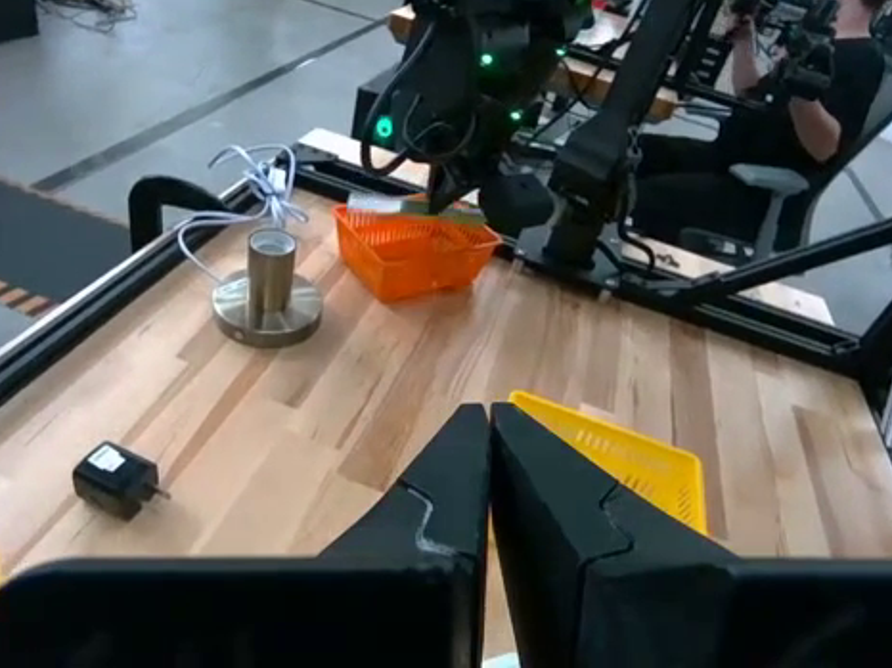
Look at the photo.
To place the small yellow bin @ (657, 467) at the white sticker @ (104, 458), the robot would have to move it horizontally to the left in the image.
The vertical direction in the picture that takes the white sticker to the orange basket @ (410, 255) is up.
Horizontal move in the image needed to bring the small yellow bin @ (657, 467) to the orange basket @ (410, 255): left.
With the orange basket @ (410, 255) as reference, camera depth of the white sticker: closer.
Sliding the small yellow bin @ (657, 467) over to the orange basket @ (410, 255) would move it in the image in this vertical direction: up.
